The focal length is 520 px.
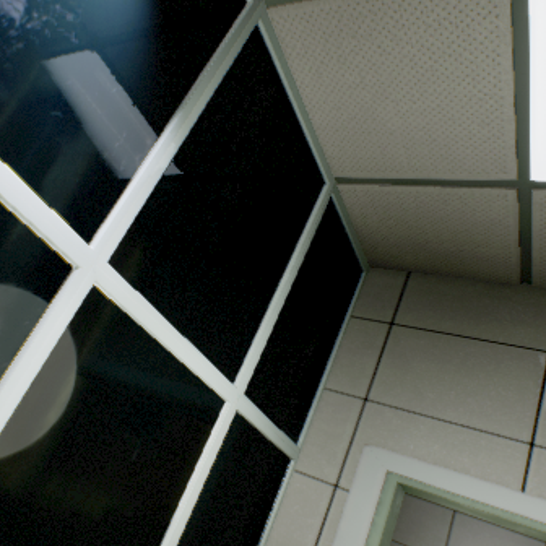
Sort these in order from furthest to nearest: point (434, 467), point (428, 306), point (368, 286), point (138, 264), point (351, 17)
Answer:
point (368, 286), point (428, 306), point (434, 467), point (351, 17), point (138, 264)

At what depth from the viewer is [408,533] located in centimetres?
529

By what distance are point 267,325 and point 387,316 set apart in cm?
103

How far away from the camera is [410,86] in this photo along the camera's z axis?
6.99 feet

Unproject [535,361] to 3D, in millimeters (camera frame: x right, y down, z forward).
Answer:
(1312, 449, 2670)

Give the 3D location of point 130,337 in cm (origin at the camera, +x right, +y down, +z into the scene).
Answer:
(-47, 21, 169)

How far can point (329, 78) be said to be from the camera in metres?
2.25

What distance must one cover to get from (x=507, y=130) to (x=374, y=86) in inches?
21.9

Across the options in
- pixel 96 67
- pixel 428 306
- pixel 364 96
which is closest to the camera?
pixel 96 67

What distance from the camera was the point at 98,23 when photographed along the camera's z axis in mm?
1457

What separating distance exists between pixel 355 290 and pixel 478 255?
2.49ft

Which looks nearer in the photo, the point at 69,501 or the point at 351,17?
the point at 69,501

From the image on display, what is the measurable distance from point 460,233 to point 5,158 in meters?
2.22

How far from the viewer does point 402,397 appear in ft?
9.22

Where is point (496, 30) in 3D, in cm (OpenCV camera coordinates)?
(75, -82, 182)

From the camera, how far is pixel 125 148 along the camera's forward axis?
1.59m

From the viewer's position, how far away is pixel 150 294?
1750mm

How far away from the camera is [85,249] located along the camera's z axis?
1.47m

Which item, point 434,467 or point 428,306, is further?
point 428,306

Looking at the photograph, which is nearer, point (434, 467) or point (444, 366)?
point (434, 467)

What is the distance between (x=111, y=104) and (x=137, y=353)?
2.61 ft

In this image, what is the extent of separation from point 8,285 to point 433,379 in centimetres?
221

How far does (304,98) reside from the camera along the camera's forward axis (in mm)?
2393
